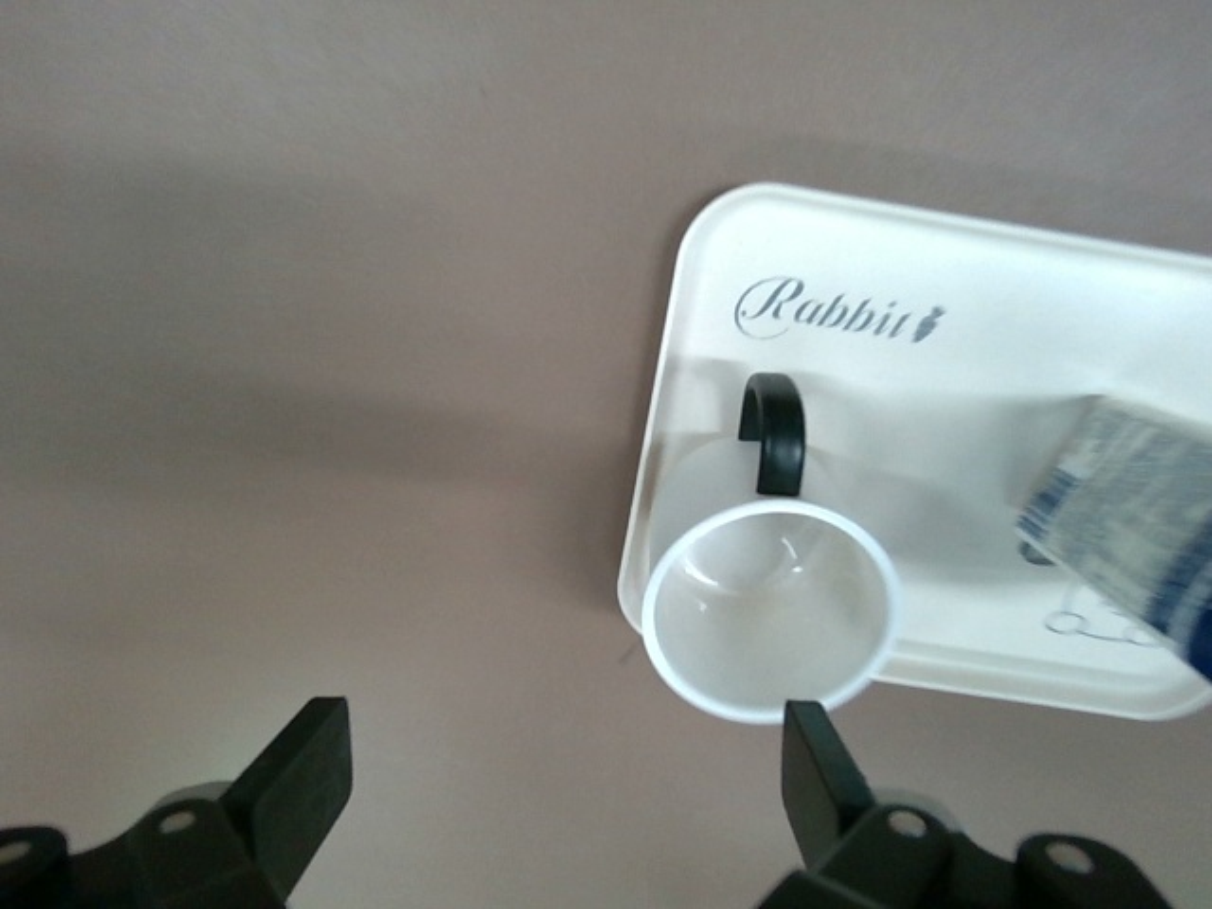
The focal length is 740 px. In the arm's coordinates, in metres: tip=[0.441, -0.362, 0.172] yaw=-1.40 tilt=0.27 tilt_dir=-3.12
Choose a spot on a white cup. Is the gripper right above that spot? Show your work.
White cup: at (771, 595)
Spot straight below the gripper: (605, 455)
Offset right in the image: about 0.080 m
Offset up in the image: about -0.069 m
Image right, in the arm's axes = (cos(yaw), sin(yaw)) = (cos(-1.40), sin(-1.40)) = (0.170, -0.985)
Image up, in the arm's axes = (-sin(yaw), cos(yaw)) = (0.985, 0.170)
Move = offset right * image right + offset up * image up = 0.080 * (0.170, -0.985) + (-0.069) * (0.985, 0.170) = (-0.054, -0.091) m
New position = tip + move = (0.441, -0.362) + (-0.054, -0.091) = (0.387, -0.453) m
Distance to move = sqrt((-0.054)^2 + (-0.091)^2) = 0.106 m
Lined up (within 0.02 m)? 0.106 >= 0.02, so no
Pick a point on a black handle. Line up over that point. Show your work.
Black handle: at (771, 411)
Spot straight below the gripper: (605, 455)
Offset right in the image: about 0.063 m
Offset up in the image: about 0.041 m
Image right, in the arm's axes = (cos(yaw), sin(yaw)) = (cos(-1.40), sin(-1.40)) = (0.170, -0.985)
Image up, in the arm's axes = (-sin(yaw), cos(yaw)) = (0.985, 0.170)
Move = offset right * image right + offset up * image up = 0.063 * (0.170, -0.985) + 0.041 * (0.985, 0.170) = (0.051, -0.055) m
New position = tip + move = (0.441, -0.362) + (0.051, -0.055) = (0.492, -0.417) m
Distance to move = sqrt(0.051^2 + (-0.055)^2) = 0.075 m
Already lined up (within 0.02 m)? 0.075 >= 0.02, so no
